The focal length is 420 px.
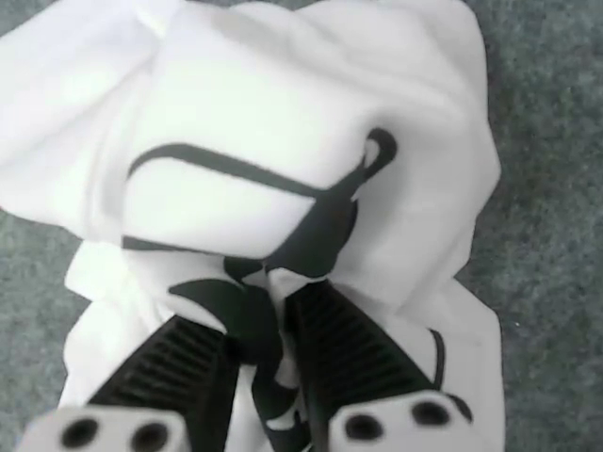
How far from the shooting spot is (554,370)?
5.47 inches

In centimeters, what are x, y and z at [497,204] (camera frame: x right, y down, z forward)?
(5.9, -0.7, 13.3)

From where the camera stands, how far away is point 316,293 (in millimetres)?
118

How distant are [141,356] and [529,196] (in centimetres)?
11.8

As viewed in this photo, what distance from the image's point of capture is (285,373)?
0.12 meters

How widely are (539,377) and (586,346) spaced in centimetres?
1.8

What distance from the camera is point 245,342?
105 mm

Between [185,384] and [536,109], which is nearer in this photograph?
[185,384]

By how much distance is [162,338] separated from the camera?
99mm

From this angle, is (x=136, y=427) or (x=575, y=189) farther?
(x=575, y=189)

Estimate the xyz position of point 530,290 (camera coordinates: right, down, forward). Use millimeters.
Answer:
(71, 20, 136)

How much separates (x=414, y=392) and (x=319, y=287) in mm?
43

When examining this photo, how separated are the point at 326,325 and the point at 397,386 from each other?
0.03 meters

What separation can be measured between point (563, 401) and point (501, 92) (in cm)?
10.2

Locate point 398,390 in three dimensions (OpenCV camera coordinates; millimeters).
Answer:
(18, 33, 85)

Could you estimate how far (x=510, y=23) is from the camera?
123 millimetres

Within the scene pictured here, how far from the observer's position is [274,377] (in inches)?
4.46

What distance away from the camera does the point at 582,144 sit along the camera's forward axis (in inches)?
5.01

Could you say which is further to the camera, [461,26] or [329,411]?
[461,26]

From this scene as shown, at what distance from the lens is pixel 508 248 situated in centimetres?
13.4
